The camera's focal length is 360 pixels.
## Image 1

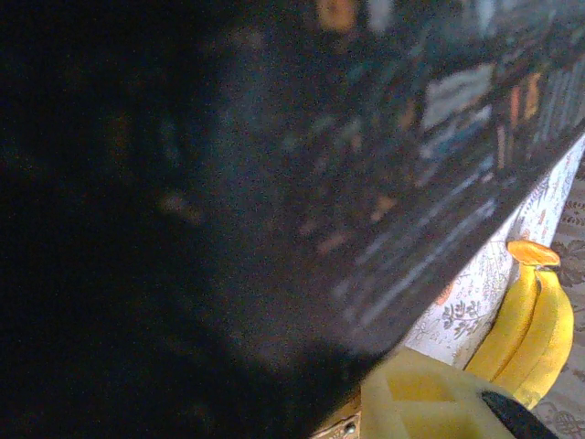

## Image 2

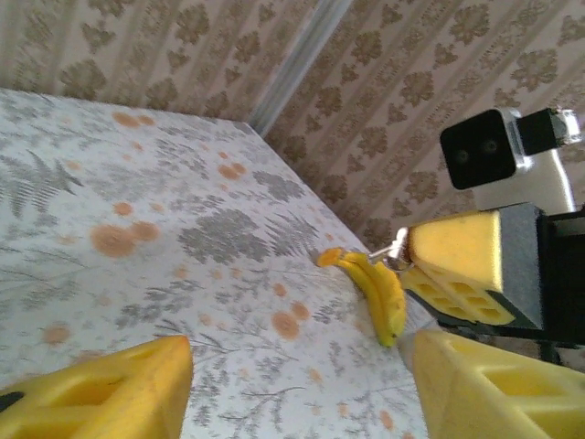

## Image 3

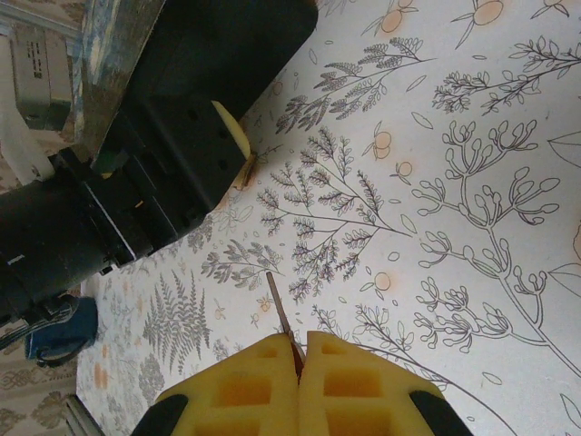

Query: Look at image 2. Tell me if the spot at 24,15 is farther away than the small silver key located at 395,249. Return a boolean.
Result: True
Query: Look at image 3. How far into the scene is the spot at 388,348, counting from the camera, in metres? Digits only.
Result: 0.168
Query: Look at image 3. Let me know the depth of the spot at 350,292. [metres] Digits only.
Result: 0.187
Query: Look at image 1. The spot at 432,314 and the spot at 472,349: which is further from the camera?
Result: spot at 472,349
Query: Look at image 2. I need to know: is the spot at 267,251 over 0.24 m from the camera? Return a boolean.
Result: True
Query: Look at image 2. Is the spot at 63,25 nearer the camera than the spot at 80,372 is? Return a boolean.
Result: False
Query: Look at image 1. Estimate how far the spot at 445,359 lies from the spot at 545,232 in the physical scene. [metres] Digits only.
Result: 0.243
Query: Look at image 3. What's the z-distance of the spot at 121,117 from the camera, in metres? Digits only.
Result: 0.161
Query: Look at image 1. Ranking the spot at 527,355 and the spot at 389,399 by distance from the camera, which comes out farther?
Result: spot at 527,355
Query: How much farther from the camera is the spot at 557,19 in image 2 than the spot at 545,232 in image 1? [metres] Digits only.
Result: 0.141
